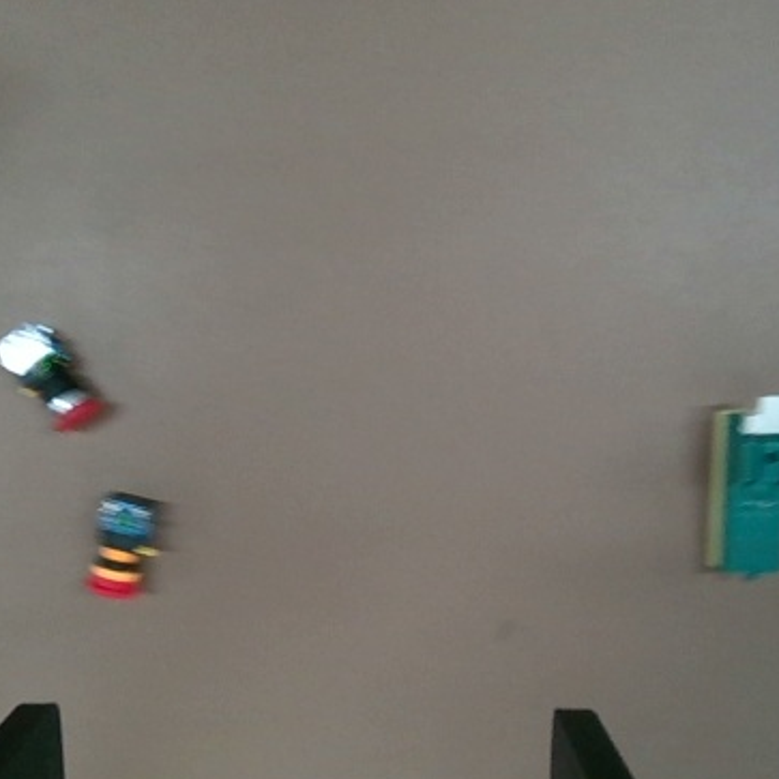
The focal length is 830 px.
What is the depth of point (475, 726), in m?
0.662
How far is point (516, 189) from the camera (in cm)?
61.4
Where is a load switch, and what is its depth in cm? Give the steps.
Position in the image: (758, 486)
Endpoints: (746, 576), (760, 399)
Size in the image = √((760 - 746)² + (576 - 399)²) = 178 px
Real size ≈ 13.5 cm
Distance from the camera = focal length × real size / size in the image = 830 × 13.5 / 178 = 62.9 cm
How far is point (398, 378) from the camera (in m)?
0.630
